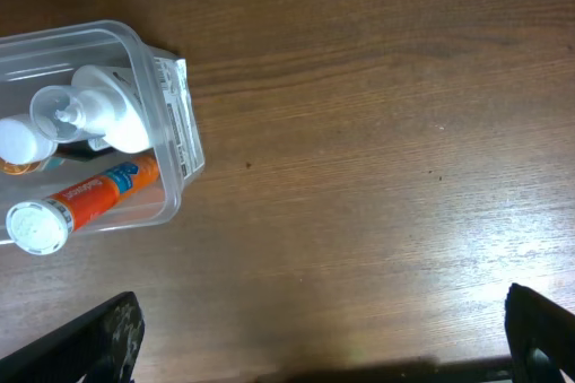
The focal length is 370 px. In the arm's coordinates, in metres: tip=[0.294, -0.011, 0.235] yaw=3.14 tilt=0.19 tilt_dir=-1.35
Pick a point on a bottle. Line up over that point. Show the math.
Bottle: at (87, 110)
Going straight down, the gripper lands at: (321, 151)
Error right in the image ≈ -0.127 m
Error up in the image ≈ 0.045 m
Image right, in the arm's axes = (cos(yaw), sin(yaw)) = (cos(3.14), sin(3.14)) = (-1.000, 0.002)
Image up, in the arm's axes = (-sin(yaw), cos(yaw)) = (-0.002, -1.000)
Move = error right · image right + error up · image up = -0.127 · (-1.000, 0.002) + 0.045 · (-0.002, -1.000) = (0.127, -0.045) m
Target = tip + move = (0.294, -0.011) + (0.127, -0.045) = (0.421, -0.056) m
Length of the move = √(0.127² + (-0.045)²) = 0.135 m
Already lined up (within 0.02 m)? 0.135 ≥ 0.02, so no
